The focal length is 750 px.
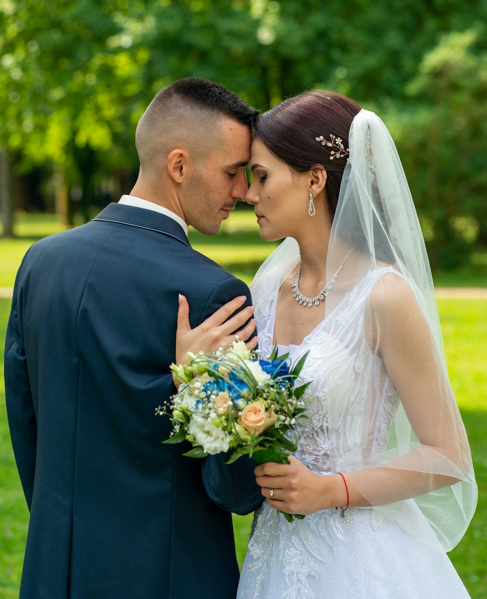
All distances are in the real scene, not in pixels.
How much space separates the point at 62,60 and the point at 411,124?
9139 mm

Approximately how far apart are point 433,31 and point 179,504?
1786cm

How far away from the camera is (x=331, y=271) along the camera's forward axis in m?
3.13

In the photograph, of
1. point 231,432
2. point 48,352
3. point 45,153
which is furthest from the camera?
point 45,153

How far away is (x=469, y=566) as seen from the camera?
5.43 meters

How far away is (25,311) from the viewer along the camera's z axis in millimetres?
2797

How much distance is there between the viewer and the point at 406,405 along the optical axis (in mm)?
2836

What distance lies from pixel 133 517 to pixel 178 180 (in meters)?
1.24

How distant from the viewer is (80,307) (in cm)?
256

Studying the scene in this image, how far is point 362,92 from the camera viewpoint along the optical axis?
1783cm

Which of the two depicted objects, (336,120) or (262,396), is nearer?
(262,396)

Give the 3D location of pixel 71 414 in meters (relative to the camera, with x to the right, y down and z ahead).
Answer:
(-0.60, 0.40, 2.63)

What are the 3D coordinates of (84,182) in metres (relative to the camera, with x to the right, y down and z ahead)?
(-7.32, -5.38, 34.41)

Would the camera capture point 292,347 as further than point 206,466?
Yes

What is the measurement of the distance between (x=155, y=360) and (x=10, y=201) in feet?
109

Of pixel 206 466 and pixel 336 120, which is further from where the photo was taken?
pixel 336 120

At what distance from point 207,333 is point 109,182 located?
6017cm

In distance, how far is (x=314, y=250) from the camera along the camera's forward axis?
10.7ft

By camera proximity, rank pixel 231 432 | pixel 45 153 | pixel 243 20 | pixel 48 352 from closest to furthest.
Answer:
pixel 231 432 → pixel 48 352 → pixel 243 20 → pixel 45 153

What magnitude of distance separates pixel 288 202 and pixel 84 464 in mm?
1322

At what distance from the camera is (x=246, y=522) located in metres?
6.38

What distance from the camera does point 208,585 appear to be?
274cm

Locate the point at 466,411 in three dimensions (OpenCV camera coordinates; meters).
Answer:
(2.62, 1.32, 8.80)
